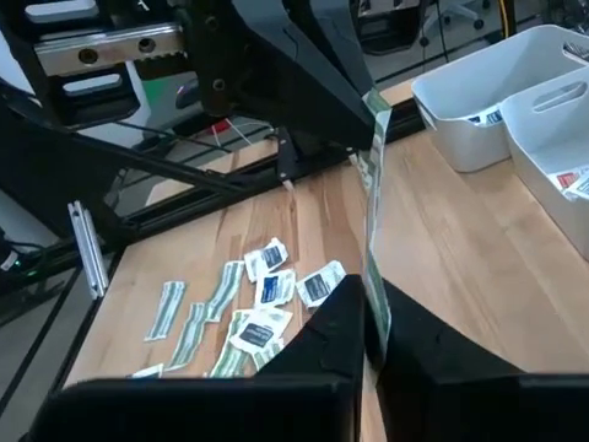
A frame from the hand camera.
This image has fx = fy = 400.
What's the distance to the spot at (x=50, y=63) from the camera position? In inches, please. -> Looks like 5.8 in.
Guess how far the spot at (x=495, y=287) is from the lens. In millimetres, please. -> I'd estimate 339 mm.
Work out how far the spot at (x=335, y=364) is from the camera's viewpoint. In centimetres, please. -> Maybe 6.1 cm.
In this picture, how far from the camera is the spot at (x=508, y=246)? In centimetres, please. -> It's 36.5 cm away.
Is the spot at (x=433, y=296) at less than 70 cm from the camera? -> Yep.
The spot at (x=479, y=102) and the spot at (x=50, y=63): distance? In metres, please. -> About 0.530 m, straight-line.
